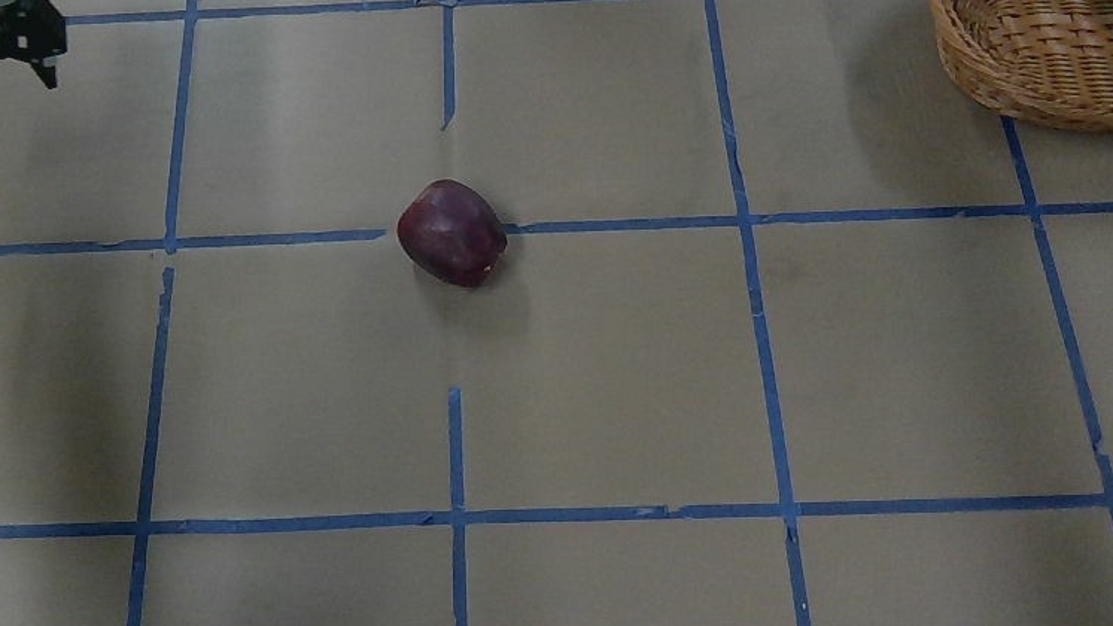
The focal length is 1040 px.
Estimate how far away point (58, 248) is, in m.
0.90
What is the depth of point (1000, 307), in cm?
83.3
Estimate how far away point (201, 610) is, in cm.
76.8
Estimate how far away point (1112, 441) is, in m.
0.78
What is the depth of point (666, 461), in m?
0.80
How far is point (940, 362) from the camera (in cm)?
81.3
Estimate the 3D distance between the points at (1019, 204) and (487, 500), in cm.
50.7
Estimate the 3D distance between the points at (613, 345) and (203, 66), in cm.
45.8
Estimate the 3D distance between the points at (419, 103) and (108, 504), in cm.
42.8
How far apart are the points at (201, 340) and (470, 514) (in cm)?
26.2
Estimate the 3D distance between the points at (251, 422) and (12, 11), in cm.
35.3
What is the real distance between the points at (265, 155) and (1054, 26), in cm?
70.0
